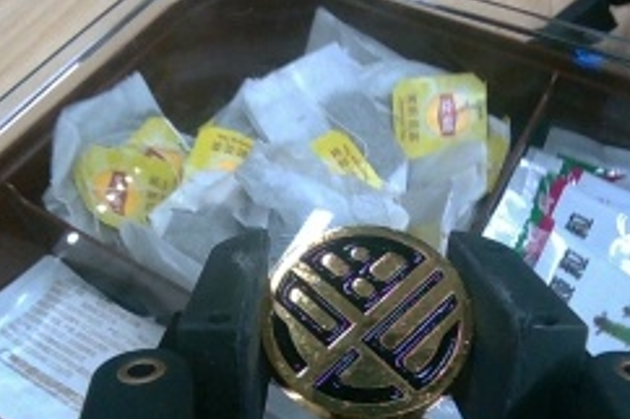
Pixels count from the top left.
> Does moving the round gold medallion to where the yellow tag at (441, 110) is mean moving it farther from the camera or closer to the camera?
Farther.
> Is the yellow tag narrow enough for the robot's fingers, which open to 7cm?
Yep.
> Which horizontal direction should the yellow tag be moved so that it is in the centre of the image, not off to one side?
Left.
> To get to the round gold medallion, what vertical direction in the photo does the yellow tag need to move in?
Down.
